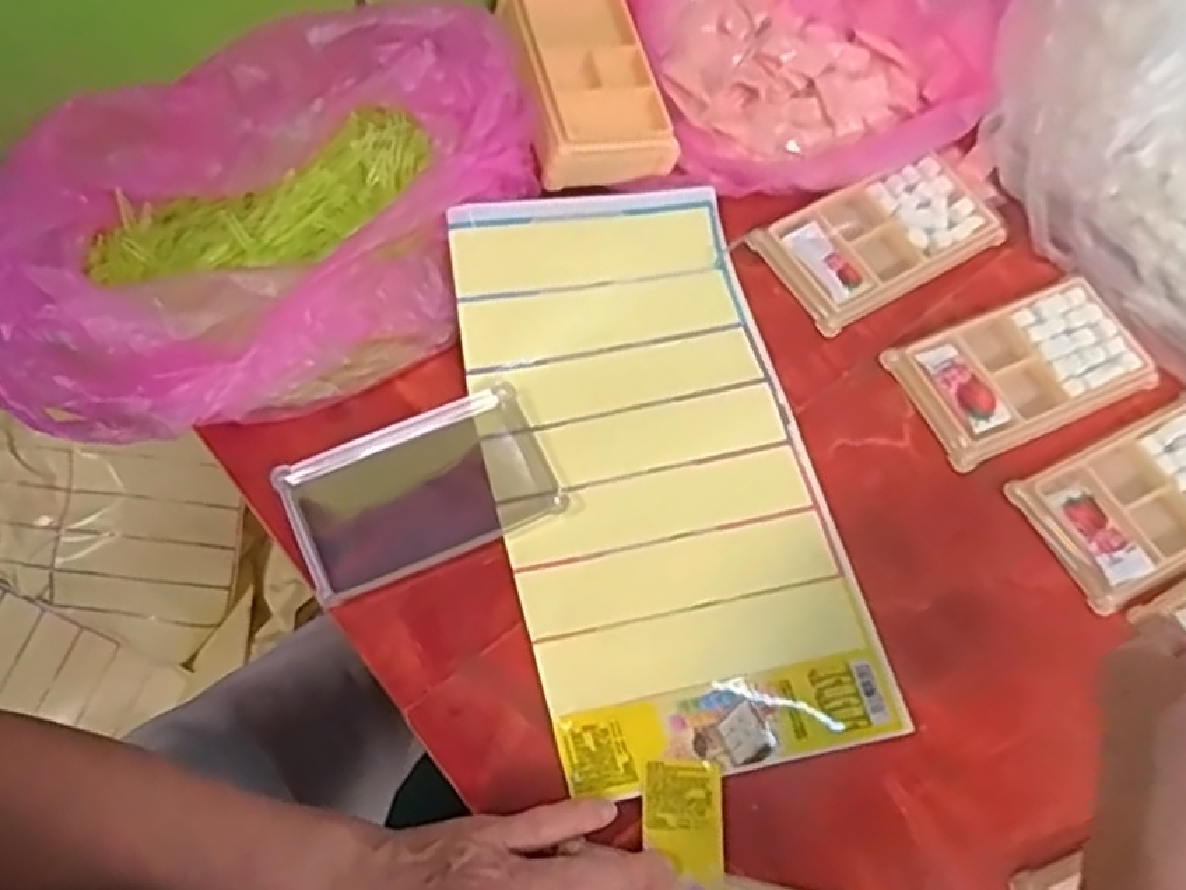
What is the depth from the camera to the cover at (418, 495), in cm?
51.3
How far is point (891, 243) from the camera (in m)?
0.565
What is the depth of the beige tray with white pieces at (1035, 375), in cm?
53.9
